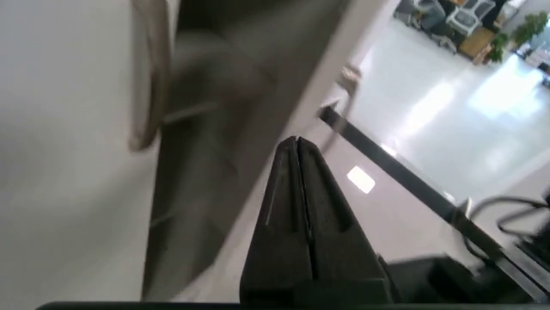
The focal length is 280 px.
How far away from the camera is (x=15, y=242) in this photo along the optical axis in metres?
0.19

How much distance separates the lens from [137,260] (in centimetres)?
33.5

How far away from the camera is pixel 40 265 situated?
220mm

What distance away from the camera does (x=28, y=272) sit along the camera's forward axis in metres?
0.21

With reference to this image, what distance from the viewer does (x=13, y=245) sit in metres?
0.19

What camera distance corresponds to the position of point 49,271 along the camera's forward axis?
0.756 ft

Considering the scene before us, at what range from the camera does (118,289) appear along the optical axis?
34.0 cm

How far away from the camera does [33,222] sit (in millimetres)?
192

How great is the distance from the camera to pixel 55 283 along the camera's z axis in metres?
0.24
